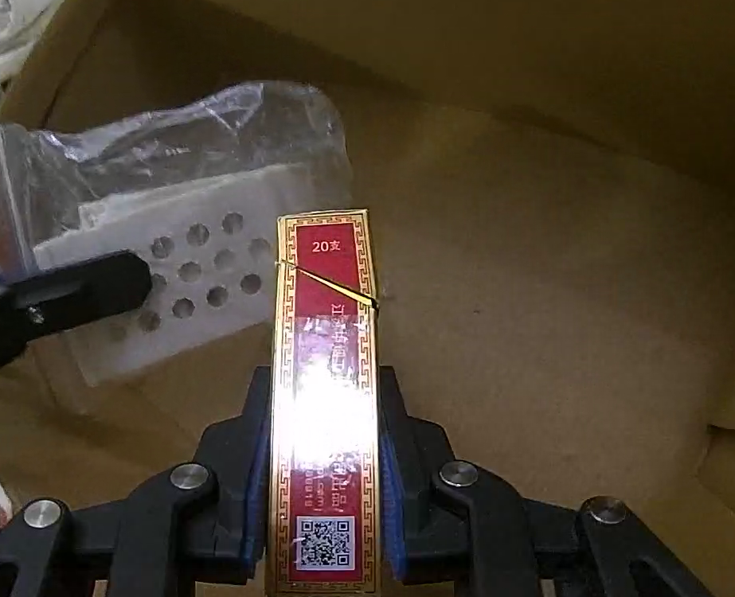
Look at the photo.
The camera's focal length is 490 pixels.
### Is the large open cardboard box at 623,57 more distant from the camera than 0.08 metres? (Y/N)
Y

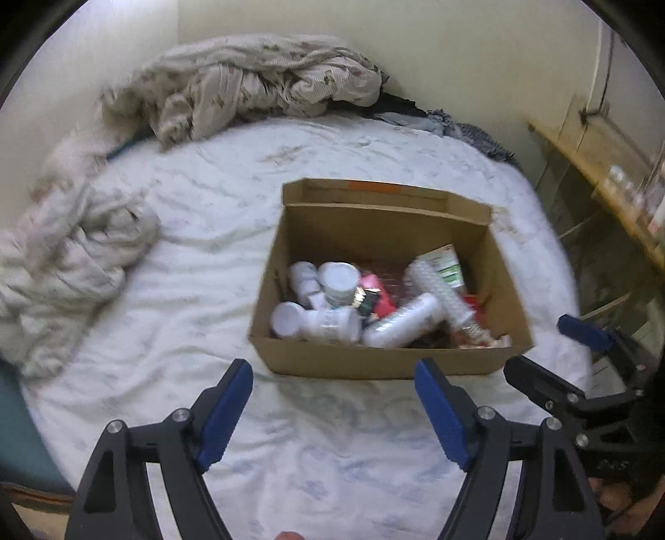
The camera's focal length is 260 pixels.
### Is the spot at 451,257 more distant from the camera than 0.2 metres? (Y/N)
Y

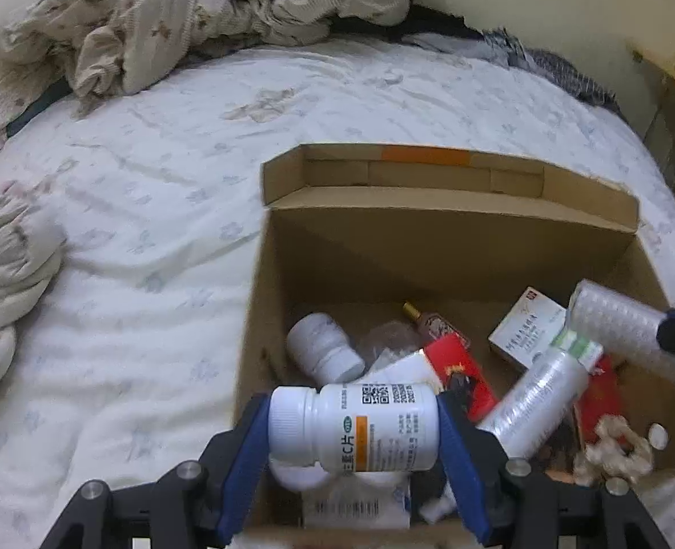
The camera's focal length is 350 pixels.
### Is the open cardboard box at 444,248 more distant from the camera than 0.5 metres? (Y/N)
N

